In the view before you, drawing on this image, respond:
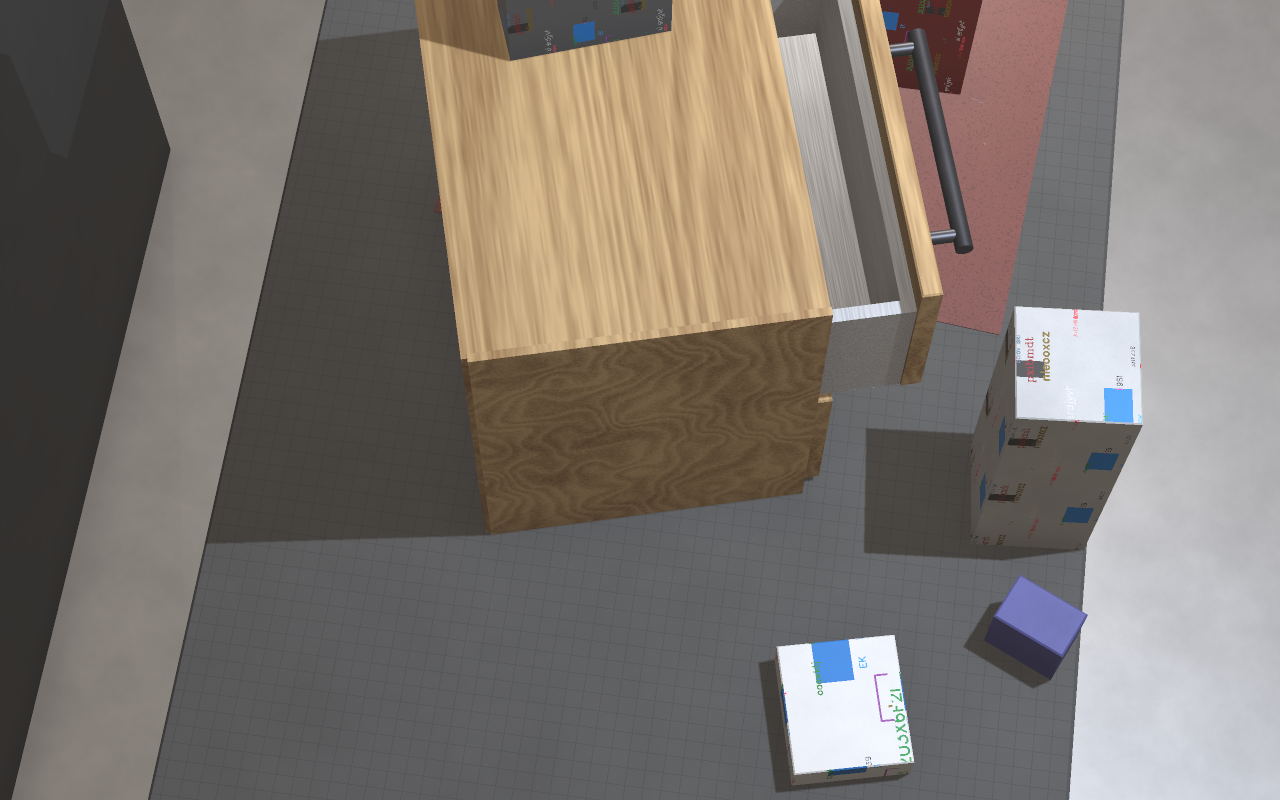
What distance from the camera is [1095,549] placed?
232.6 centimetres

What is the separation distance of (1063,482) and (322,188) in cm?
54.3

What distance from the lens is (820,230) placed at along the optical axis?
5.012 ft

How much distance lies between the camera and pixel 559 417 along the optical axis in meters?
1.438

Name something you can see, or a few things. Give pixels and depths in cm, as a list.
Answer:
- block (1035,627): 151.9 cm

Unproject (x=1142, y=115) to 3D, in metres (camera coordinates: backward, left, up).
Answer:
(-2.515, -0.504, 0.285)

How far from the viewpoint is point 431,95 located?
4.662ft

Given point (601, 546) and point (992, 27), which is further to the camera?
point (992, 27)

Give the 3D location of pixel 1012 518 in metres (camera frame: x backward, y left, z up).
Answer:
(-1.546, -0.230, -0.073)

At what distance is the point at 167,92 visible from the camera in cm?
252.0

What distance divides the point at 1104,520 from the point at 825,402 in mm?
910

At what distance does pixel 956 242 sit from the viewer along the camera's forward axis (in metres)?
1.456

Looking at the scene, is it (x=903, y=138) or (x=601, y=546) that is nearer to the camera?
(x=903, y=138)

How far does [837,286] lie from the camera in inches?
59.54

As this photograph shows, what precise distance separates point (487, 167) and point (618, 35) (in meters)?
0.110

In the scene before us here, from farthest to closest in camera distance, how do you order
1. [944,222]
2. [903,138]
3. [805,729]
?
1. [944,222]
2. [805,729]
3. [903,138]

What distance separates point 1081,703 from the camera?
7.433 ft

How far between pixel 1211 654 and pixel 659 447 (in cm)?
95.7
